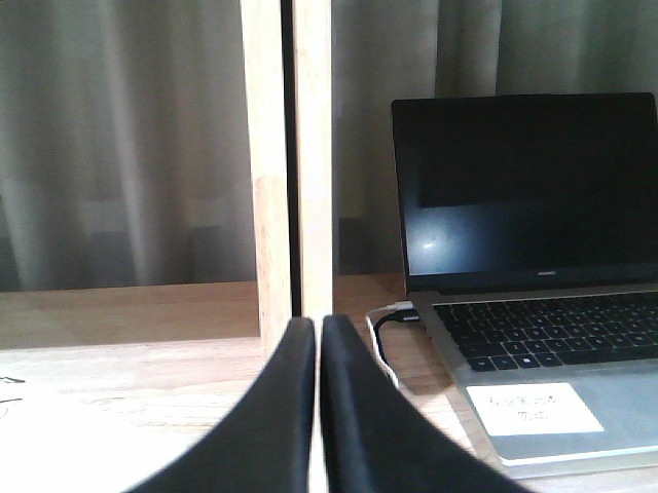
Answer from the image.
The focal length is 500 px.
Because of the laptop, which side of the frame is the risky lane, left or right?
right
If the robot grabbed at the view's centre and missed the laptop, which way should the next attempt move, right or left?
right
